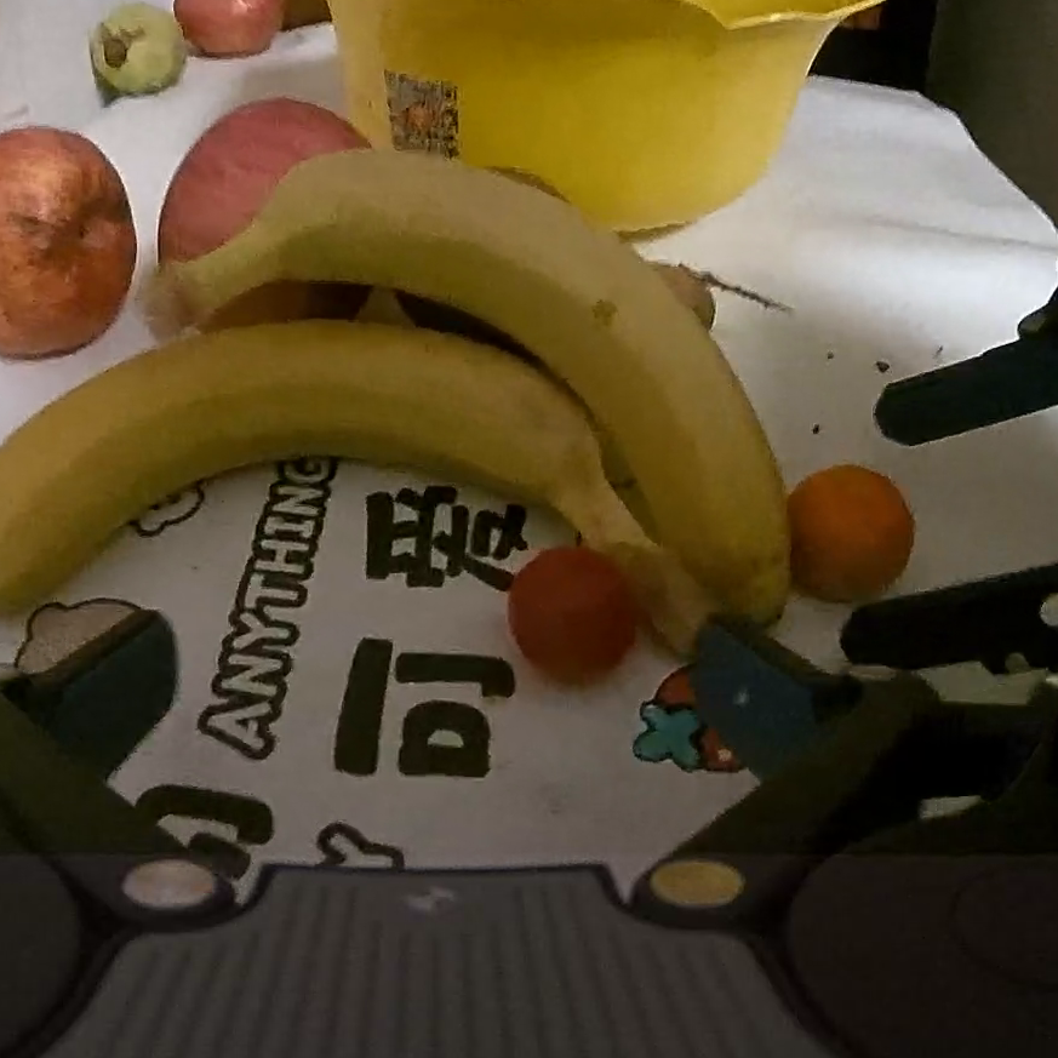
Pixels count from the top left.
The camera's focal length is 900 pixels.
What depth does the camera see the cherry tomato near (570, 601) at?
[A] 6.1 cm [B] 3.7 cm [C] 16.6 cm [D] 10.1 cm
C
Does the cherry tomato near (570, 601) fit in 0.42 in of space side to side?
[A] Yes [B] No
B
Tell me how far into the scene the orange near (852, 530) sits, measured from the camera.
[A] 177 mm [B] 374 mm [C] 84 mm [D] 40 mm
A
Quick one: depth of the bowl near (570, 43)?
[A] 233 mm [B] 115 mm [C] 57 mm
A
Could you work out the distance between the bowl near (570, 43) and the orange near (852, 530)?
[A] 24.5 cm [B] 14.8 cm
B
